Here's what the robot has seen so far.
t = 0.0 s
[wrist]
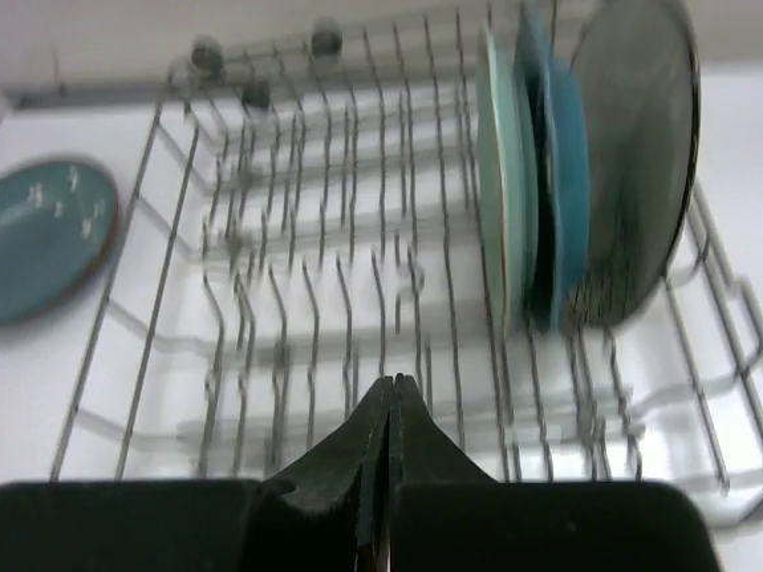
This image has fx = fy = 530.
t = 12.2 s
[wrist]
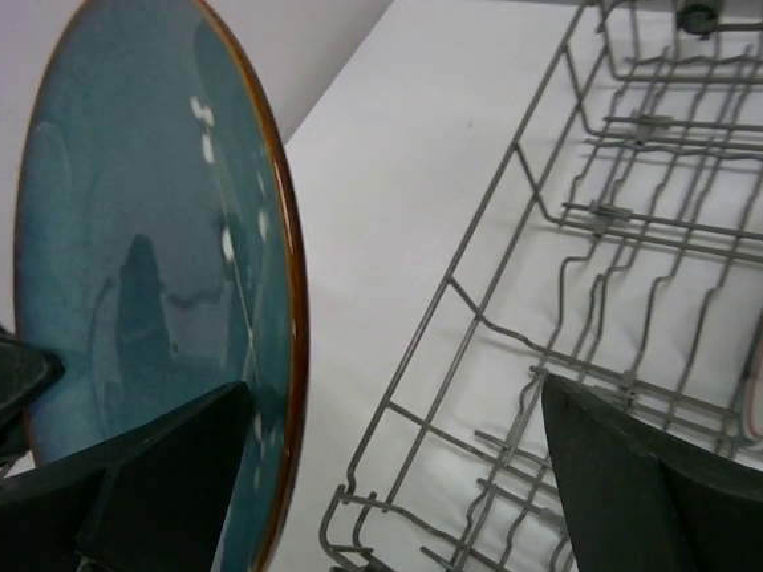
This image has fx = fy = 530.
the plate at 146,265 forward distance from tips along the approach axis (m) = 0.05
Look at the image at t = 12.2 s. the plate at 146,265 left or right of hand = left
